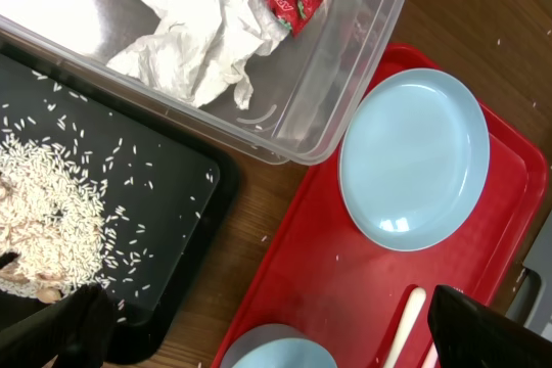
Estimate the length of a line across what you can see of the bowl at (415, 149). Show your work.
Physical span ≈ 18.6 cm
Edge pixels: (374, 242), (455, 79)
Apparent span = √((455 - 374)² + (242 - 79)²) = 182 px
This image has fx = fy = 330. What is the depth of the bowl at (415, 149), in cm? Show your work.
Depth = focal length · physical span / apparent span = 330 · 18.6 / 182 = 33.7 cm
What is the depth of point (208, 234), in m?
0.297
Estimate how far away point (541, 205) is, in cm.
43.0
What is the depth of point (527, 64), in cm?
38.9
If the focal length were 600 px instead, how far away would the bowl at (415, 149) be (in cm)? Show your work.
Depth = focal length · physical span / apparent span = 600 · 18.6 / 182 = 61.3 cm
